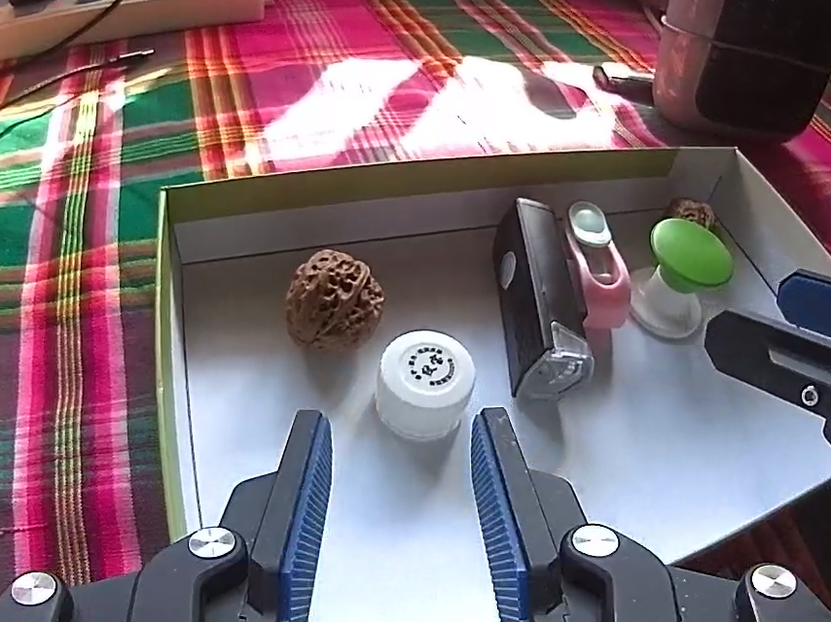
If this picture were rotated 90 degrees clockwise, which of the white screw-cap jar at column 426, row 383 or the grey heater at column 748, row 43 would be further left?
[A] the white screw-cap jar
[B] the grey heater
[A] the white screw-cap jar

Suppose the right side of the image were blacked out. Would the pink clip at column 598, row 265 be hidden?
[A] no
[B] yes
[B] yes

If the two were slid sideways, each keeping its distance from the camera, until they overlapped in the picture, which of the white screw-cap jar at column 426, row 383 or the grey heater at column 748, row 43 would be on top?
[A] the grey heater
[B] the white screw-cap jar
[B] the white screw-cap jar

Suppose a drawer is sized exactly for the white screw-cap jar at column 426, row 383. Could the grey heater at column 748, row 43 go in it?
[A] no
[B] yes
[A] no

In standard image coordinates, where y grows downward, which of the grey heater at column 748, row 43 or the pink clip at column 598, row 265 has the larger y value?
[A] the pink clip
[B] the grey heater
[A] the pink clip

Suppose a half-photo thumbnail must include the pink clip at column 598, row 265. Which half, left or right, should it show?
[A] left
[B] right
[B] right

